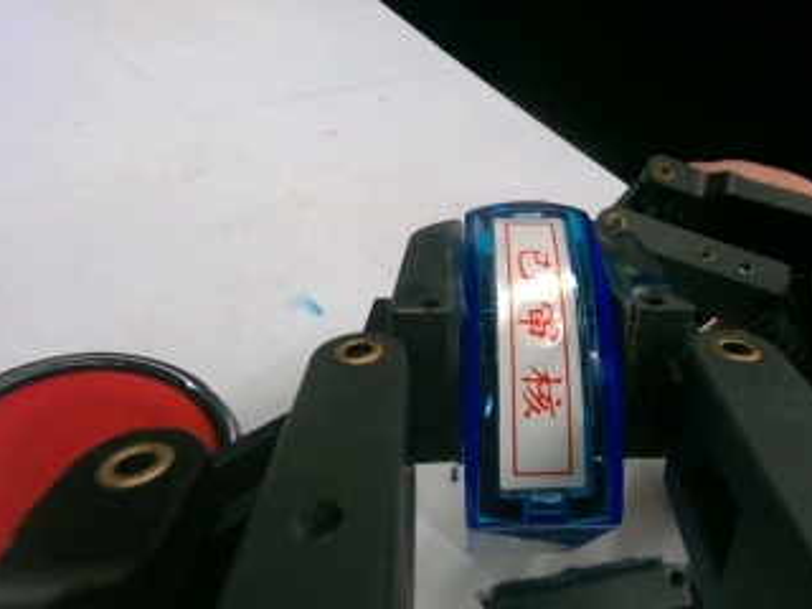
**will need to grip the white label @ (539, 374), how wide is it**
0.5in

